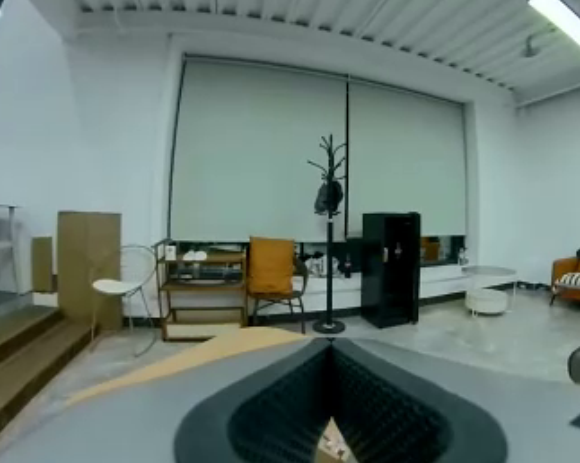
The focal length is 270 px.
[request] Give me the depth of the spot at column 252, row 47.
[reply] 2.34 m
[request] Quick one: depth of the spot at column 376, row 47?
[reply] 2.45 m
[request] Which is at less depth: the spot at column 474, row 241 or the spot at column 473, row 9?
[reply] The spot at column 473, row 9
